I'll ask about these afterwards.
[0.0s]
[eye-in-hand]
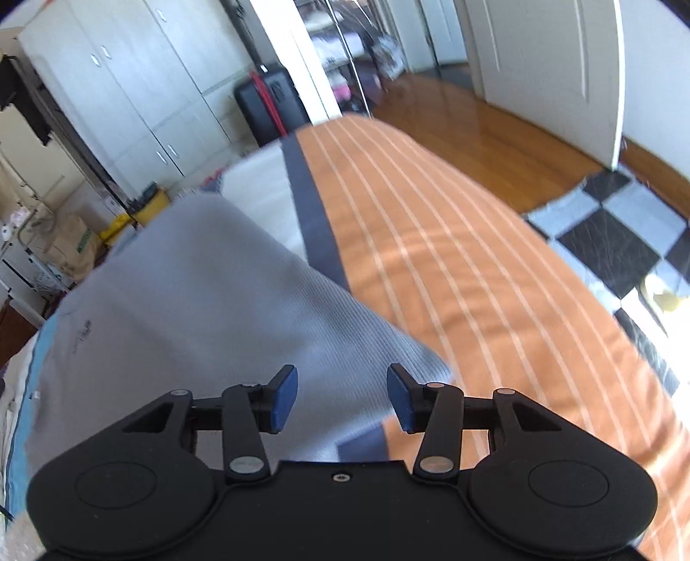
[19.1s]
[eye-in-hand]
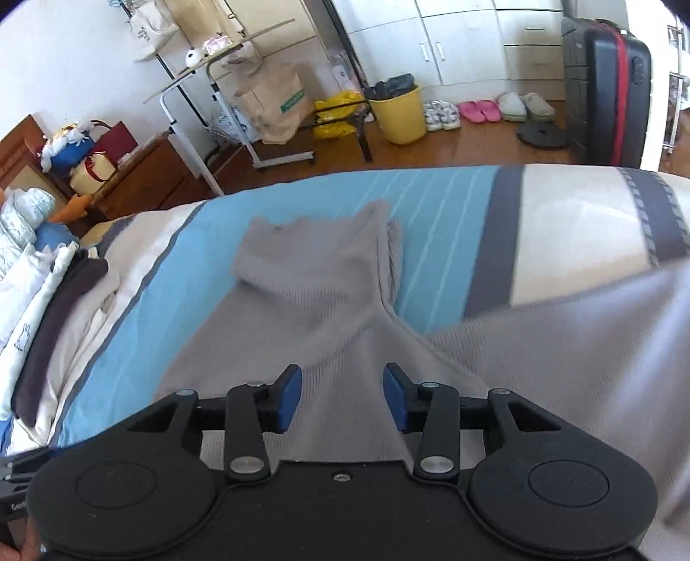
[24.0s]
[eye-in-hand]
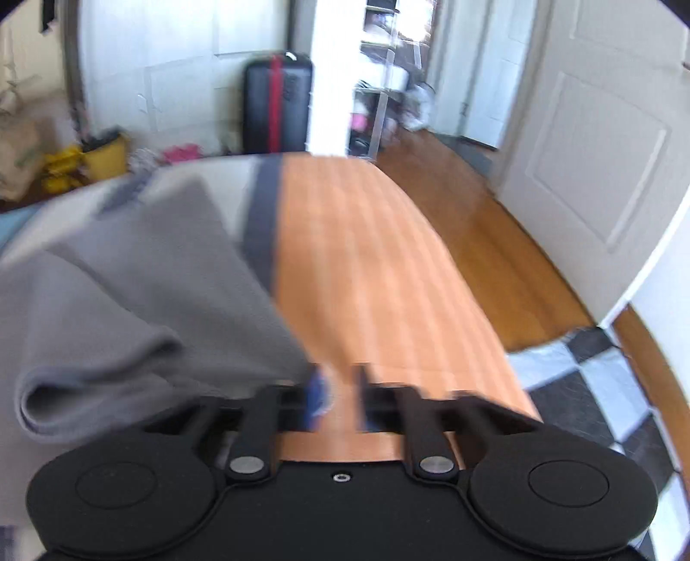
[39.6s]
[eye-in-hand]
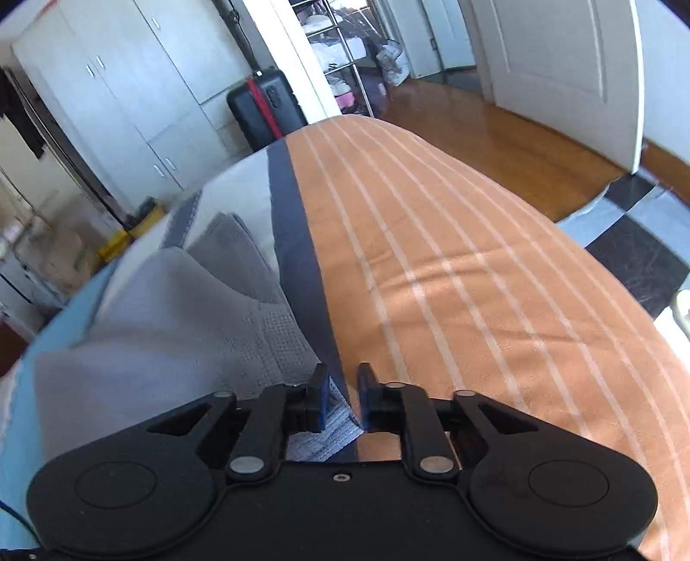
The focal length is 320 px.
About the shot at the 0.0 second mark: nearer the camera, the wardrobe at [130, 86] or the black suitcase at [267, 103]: The black suitcase
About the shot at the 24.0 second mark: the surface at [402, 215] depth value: 12.9 inches
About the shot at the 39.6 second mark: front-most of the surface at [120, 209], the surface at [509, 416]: The surface at [509, 416]
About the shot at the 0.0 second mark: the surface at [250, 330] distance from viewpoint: 11.0 inches
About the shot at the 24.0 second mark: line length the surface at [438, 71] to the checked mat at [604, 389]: 80.9 inches
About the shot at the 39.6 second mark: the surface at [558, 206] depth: 30.5 inches
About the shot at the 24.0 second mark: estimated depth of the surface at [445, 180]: 57.9 inches
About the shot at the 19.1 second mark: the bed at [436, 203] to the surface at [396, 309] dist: 5.1 inches
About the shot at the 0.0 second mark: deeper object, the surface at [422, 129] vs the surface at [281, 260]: The surface at [422, 129]
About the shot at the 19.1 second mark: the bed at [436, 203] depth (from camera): 11.9 inches
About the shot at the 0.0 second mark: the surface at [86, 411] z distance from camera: 12.7 inches
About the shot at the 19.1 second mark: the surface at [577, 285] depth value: 7.5 inches
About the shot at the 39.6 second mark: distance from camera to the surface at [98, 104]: 41.8 inches
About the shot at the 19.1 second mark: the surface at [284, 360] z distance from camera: 8.7 inches
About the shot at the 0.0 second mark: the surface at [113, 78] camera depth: 41.6 inches
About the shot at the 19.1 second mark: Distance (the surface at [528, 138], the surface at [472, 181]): 39.7 inches
